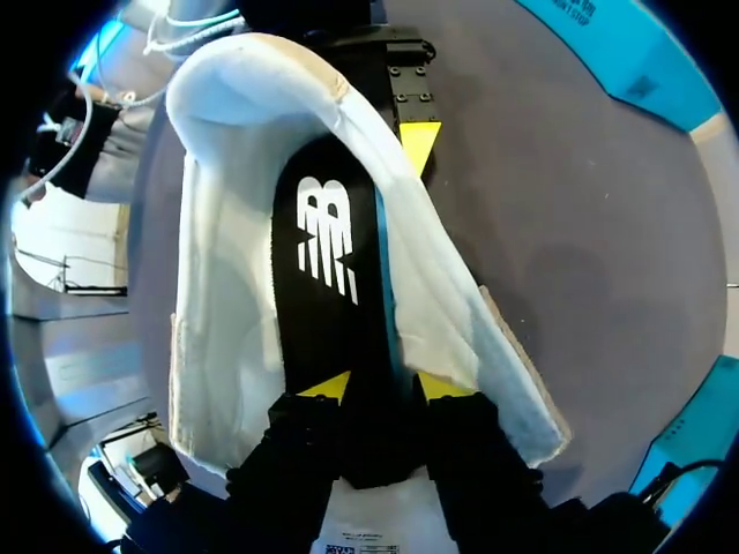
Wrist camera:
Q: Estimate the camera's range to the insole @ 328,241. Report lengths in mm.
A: 104 mm
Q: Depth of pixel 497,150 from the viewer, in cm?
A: 13.3 cm
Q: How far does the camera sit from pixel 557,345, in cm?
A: 12.9 cm
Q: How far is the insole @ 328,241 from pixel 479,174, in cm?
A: 10.4 cm
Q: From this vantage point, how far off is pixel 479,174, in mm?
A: 136 mm
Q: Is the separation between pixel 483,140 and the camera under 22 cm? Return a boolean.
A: True
